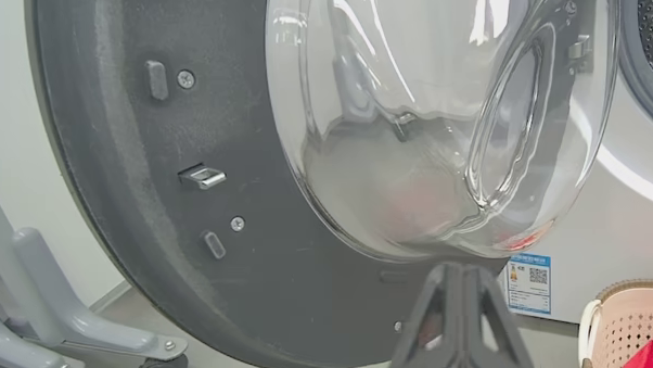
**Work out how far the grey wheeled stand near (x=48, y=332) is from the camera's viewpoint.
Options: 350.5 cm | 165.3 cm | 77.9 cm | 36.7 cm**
77.9 cm

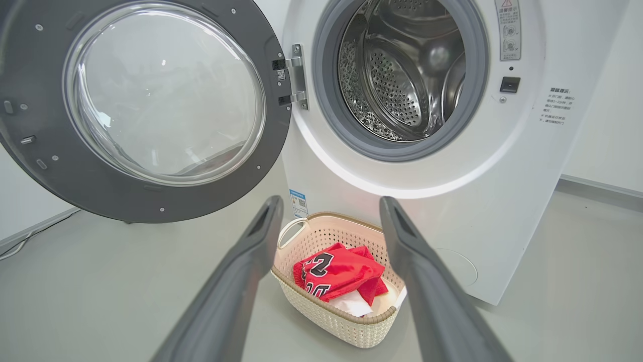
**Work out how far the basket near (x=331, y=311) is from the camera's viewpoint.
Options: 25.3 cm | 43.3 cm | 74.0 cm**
43.3 cm

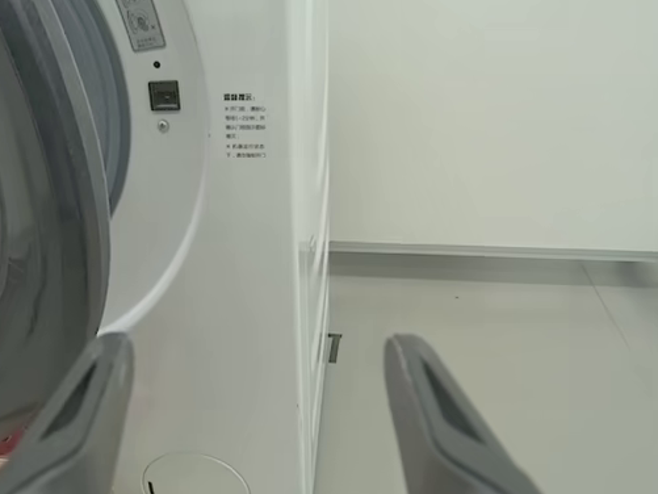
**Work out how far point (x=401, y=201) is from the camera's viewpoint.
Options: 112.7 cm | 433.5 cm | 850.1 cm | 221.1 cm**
112.7 cm

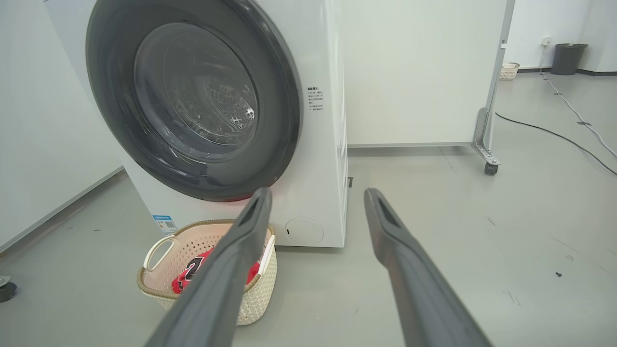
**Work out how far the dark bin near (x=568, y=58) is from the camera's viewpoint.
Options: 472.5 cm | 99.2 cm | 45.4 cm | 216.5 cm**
216.5 cm

